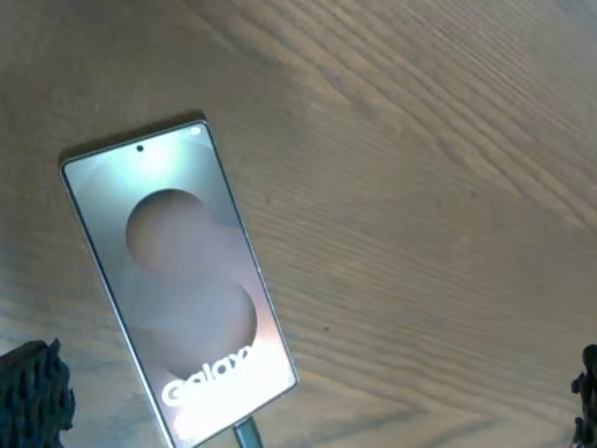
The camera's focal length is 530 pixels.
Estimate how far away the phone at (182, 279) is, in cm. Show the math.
Real size ≈ 16.0 cm
Edge pixels: (132, 141), (234, 421)
Size in the image = √((234 − 132)² + (421 − 141)²) = 298 px
Depth = focal length × real size ÷ size in the image = 530 × 16.0 ÷ 298 = 28.5 cm
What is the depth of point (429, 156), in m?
0.389
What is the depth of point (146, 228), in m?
0.271
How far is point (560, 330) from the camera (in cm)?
46.6
